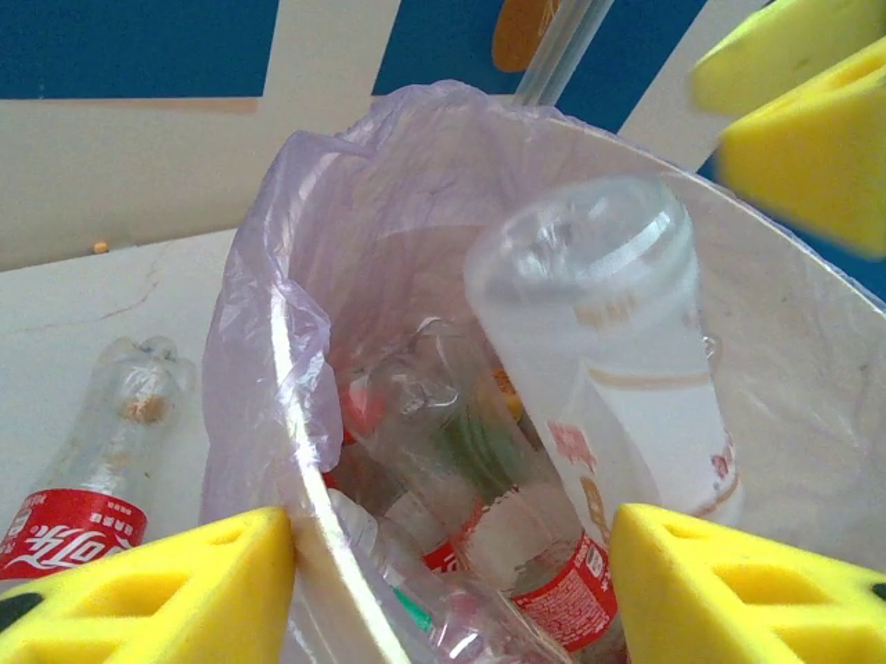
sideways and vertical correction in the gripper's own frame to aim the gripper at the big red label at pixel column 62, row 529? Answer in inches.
7.5 to the left and 5.2 down
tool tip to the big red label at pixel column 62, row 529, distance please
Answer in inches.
10.4
